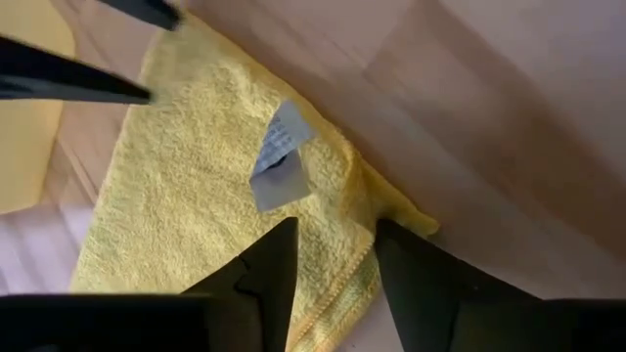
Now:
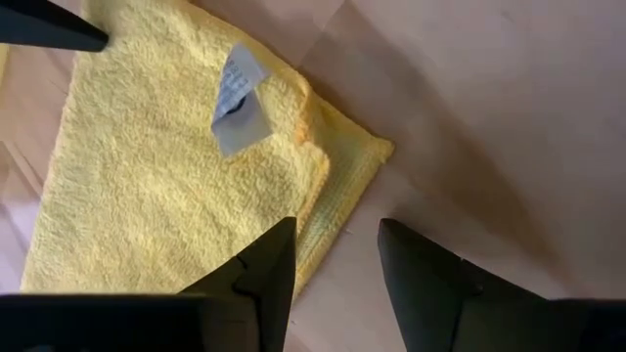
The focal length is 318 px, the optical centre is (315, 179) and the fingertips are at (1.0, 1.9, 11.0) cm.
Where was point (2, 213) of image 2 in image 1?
[59, 218]
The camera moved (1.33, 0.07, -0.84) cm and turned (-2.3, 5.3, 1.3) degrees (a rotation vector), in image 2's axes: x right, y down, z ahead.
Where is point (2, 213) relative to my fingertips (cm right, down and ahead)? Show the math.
Same point in image 1: (59, 218)
Lens distortion: small
Corrected for the turn = (59, 218) rotated by (2.3, -5.3, -1.3) degrees = (9, 214)
Parallax in x = 9 - 2 = 7 px, too small to triangulate
Depth by eye ≈ 22.7 cm
Right of the camera ≈ -22.7 cm
Down from the camera ≈ 2.5 cm
From the fingertips = (right, down, depth) - fingertips = (-22.7, 2.5, 22.7) - (1.0, 1.9, 11.0) = (-23.7, 0.6, 11.7) cm
If I closed now, would that point be between the fingertips? no
